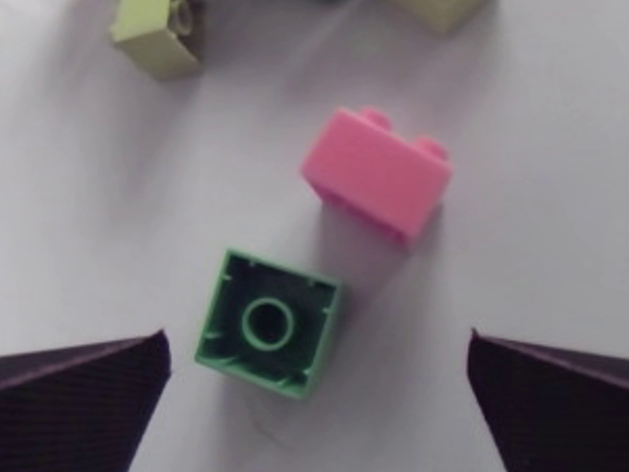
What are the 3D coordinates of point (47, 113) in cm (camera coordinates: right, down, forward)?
(-11.1, -5.0, 17.0)

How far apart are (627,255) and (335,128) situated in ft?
0.313

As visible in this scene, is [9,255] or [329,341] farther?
[9,255]

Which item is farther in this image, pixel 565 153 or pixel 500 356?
pixel 565 153

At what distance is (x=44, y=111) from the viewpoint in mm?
170

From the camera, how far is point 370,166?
108 mm

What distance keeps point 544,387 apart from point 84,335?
144 millimetres

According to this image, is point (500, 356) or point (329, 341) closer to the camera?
point (500, 356)

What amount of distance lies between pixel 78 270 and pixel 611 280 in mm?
176

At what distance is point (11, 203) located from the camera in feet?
0.546

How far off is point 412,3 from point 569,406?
126 mm

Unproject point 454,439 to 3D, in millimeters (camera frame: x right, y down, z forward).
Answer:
(40, 59, 123)

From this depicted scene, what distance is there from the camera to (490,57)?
13.8cm

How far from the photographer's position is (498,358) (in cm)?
8.7

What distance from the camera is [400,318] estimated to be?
0.131 metres

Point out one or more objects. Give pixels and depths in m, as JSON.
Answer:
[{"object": "green brick", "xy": [268, 320], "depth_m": 0.119}]

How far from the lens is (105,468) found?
0.071 meters

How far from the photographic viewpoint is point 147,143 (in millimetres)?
157
